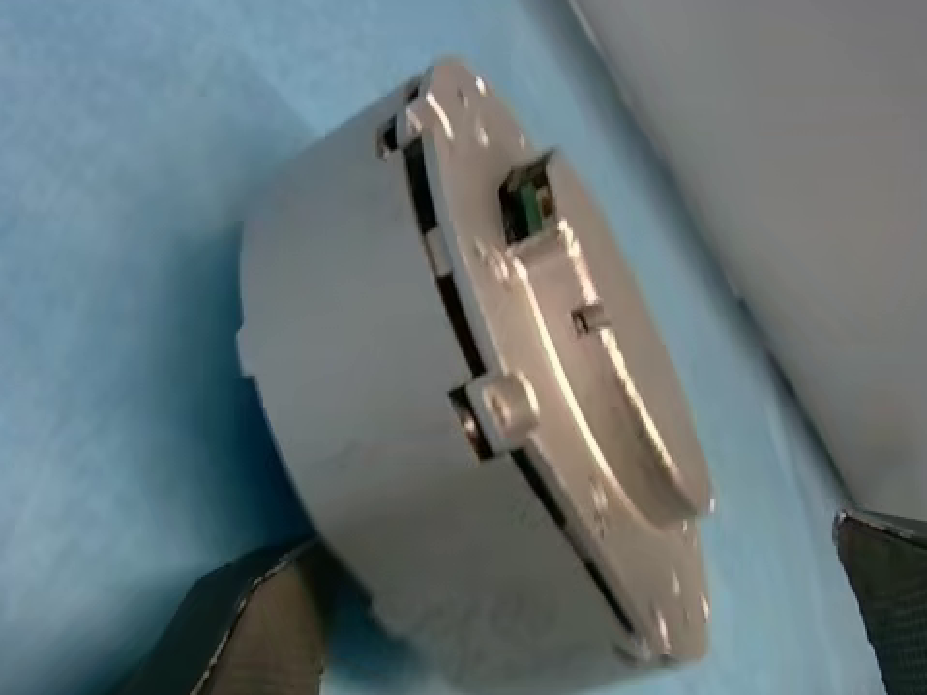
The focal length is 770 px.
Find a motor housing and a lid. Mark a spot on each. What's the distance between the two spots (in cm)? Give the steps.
Motor housing: at (397, 457), depth ≈ 8.7 cm
Lid: at (575, 401), depth ≈ 9.2 cm
Difference across the image ≈ 2.2 cm
Depth difference = 9.2 - 8.7 = 0.5 cm
Total distance = √(difference across the image² + depth difference²) = √(2.2² + 0.5²) = 2.3 cm
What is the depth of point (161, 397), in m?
0.090
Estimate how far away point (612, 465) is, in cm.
9.7
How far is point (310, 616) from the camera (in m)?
0.091
